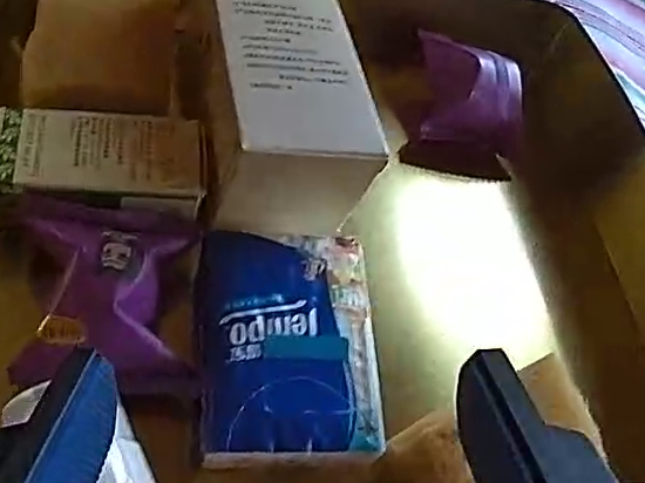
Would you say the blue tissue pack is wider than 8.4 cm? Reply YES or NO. NO
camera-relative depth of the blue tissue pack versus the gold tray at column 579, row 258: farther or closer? closer
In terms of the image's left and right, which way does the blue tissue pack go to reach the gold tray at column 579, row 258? right
